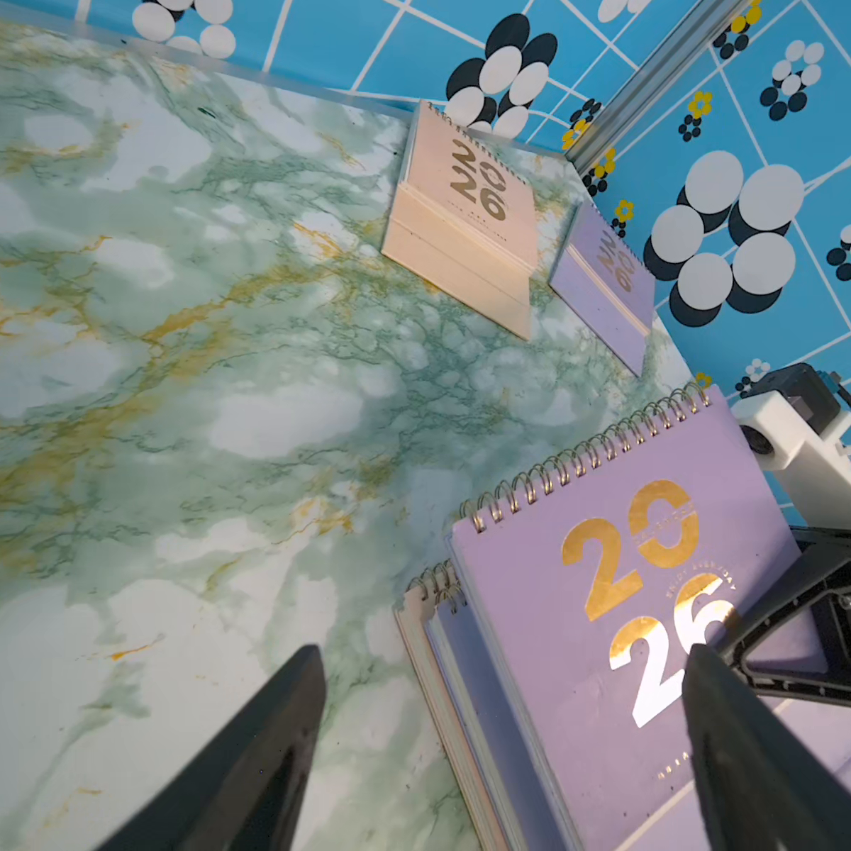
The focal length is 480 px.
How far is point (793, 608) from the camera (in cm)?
20.9
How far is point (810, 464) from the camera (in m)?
0.23
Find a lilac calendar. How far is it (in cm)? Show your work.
Location: (611, 574)
Edge pixels: (509, 696), (760, 594)
Span in pixels = sqrt((760 - 509)^2 + (696 - 594)^2) = 271 px
Real span: about 12.2 cm
Distance from the camera = focal length * real span / span in pixels = 480 * 12.2 / 271 = 21.6 cm
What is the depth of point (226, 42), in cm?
36.3
